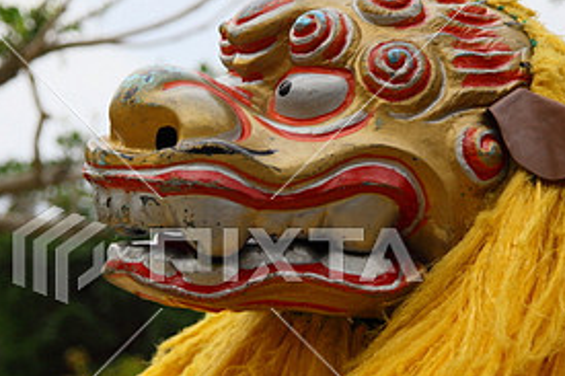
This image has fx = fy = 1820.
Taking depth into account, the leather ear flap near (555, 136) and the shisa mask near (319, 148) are 24 cm apart.
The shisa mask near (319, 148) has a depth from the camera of 189 cm.
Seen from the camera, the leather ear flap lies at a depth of 185 cm.
